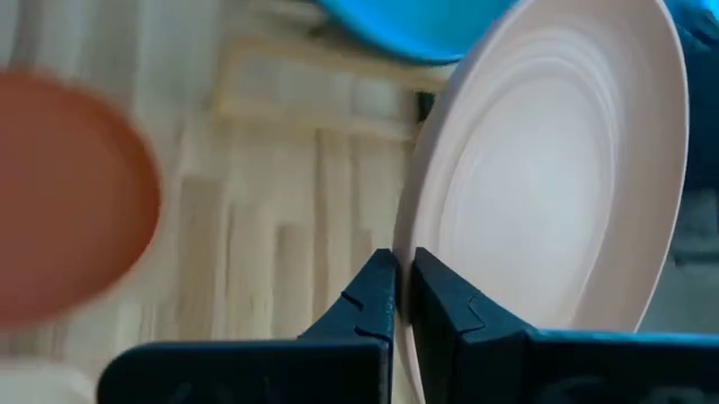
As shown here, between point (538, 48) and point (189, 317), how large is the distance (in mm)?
353

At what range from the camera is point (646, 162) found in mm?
187

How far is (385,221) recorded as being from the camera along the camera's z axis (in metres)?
0.449

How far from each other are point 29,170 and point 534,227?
0.377 meters

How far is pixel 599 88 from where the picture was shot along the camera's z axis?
16.3cm

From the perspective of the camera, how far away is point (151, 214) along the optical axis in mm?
315

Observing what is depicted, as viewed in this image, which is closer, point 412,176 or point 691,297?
point 412,176

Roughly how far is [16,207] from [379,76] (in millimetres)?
308

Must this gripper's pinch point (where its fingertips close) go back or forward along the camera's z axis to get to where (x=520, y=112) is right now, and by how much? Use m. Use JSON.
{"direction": "forward", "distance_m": 0.034}

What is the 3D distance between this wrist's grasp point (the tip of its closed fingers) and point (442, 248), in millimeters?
27

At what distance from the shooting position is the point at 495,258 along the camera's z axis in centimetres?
15.2

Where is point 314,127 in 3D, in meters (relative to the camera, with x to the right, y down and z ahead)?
(-0.060, -0.087, 0.418)

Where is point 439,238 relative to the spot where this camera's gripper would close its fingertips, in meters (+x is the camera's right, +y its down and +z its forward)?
(0.015, -0.006, 0.020)

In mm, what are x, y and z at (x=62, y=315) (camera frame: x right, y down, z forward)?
(-253, 94, 299)

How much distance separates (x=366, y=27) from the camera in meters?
0.221

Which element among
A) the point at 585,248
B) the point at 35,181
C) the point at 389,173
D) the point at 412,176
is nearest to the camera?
the point at 412,176

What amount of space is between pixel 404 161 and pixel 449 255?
0.345 meters

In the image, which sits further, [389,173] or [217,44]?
[389,173]

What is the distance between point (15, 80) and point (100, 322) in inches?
8.17

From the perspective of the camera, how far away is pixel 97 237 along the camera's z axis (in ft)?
1.011

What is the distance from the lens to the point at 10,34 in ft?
0.994

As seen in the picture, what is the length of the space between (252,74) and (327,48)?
177mm

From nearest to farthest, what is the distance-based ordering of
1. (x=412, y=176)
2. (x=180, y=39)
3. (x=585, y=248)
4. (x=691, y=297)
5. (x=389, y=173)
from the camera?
(x=412, y=176)
(x=585, y=248)
(x=180, y=39)
(x=389, y=173)
(x=691, y=297)

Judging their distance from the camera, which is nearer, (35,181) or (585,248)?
(585,248)

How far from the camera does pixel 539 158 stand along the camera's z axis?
0.514 ft

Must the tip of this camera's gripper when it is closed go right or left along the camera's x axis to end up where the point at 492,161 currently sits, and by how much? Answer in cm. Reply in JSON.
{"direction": "right", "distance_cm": 3.8}

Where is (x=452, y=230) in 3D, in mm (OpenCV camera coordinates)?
(31, 10, 134)
